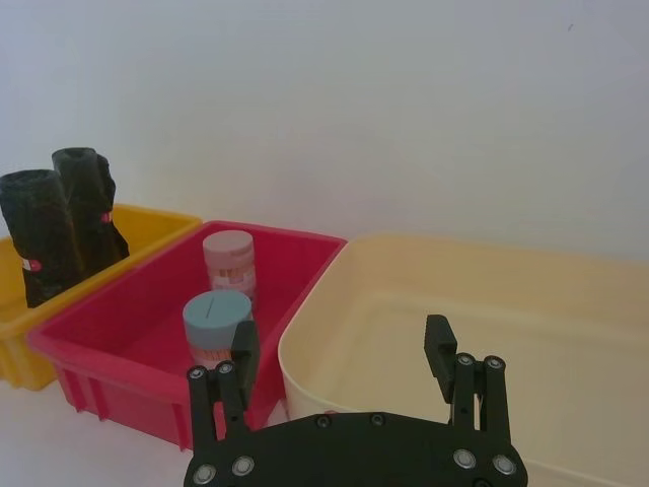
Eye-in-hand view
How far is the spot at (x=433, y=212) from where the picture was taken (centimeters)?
49.2
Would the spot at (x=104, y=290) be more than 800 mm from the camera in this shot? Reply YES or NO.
NO
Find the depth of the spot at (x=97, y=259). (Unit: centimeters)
44.5
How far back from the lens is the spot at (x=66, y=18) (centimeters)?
53.7
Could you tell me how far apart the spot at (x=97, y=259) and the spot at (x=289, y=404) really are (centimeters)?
31.2
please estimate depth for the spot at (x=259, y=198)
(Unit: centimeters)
56.6
